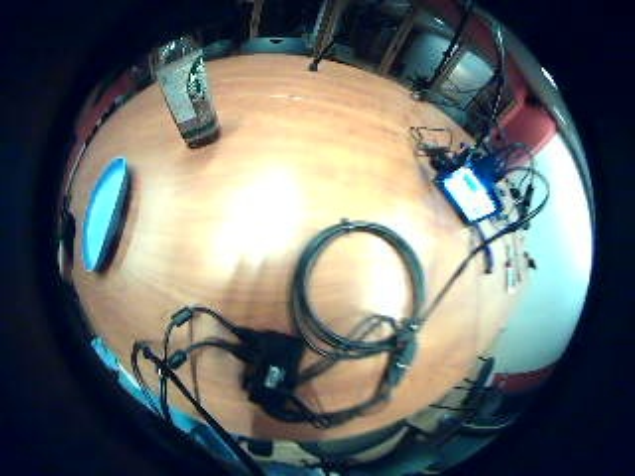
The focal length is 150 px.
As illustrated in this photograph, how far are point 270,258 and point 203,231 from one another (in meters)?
0.089

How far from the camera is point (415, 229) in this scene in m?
0.217

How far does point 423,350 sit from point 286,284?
0.230 meters

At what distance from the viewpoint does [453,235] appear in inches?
9.25

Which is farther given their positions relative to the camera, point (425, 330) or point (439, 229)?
point (439, 229)

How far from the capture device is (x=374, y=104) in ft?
1.037

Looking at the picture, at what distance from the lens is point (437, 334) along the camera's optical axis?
0.168 meters

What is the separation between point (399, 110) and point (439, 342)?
0.582 metres

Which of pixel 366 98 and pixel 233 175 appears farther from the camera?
pixel 366 98

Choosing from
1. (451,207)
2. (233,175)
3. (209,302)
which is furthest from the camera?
(451,207)

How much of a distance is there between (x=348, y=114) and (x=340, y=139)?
102 mm

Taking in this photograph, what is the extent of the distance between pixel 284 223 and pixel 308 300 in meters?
0.092

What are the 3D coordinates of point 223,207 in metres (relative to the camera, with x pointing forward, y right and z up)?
(0.161, -0.121, 0.027)

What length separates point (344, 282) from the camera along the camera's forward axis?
170mm

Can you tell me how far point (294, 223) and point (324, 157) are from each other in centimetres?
11.7

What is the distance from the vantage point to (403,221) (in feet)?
0.707

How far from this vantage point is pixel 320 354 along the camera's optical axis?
0.132m

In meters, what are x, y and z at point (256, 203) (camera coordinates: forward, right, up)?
(0.174, -0.080, 0.032)

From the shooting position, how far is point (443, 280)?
20.1 cm

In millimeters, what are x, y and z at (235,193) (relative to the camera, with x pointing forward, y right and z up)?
(170, -110, 45)

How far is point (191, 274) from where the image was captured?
5.09 inches

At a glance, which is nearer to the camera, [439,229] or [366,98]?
[439,229]

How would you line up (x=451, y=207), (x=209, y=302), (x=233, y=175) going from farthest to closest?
(x=451, y=207)
(x=233, y=175)
(x=209, y=302)
